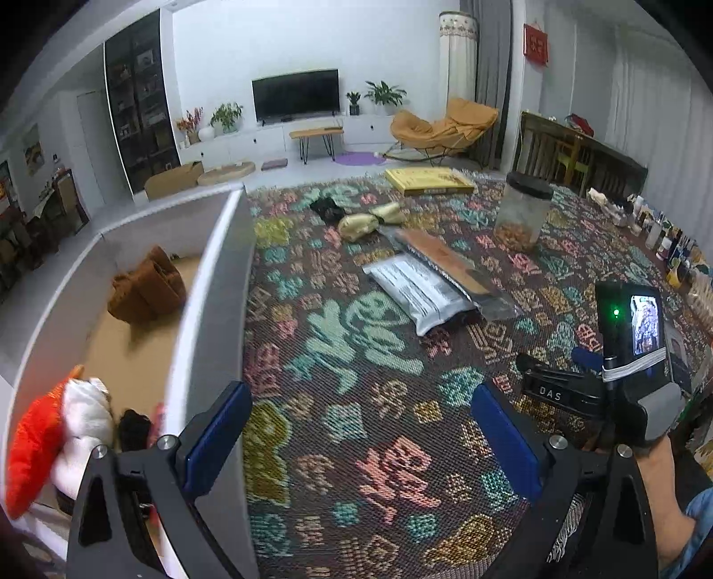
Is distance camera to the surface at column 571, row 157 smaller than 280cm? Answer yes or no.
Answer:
Yes.
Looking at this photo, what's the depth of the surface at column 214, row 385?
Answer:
~18.9cm.
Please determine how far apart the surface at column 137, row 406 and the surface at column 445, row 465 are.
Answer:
~32.8cm.
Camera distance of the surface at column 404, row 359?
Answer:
~28.0cm.
